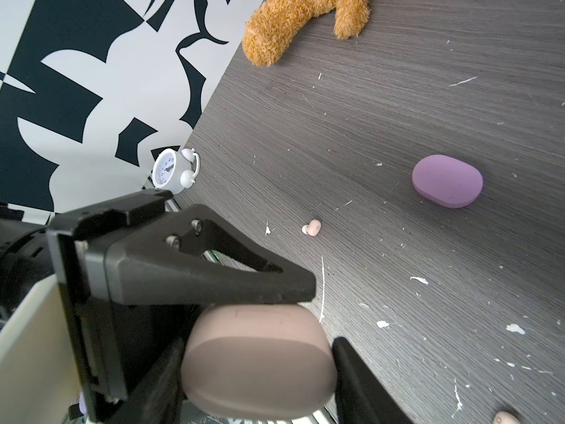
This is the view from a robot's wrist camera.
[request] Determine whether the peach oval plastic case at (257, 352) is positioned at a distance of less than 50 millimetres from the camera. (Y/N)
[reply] N.
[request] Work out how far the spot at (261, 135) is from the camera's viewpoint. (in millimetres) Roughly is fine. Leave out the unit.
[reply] 430
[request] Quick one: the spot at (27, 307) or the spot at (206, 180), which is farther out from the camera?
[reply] spot at (206, 180)
